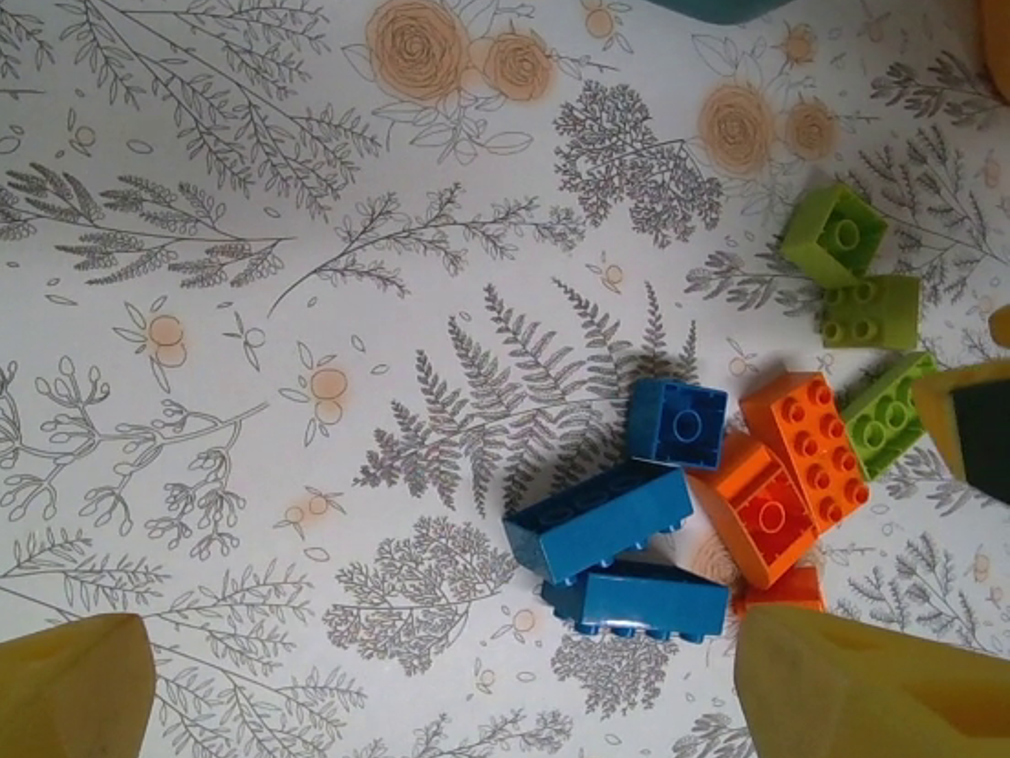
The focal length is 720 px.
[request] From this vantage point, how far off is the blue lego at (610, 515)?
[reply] 25.7 centimetres
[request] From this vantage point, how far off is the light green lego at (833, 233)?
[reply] 30.3 centimetres
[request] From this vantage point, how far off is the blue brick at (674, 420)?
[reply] 27.8 centimetres
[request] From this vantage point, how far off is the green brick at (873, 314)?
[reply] 30.3 centimetres
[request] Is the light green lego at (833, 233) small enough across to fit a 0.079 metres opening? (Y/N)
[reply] Y
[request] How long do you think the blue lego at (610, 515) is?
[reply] 7.0 centimetres
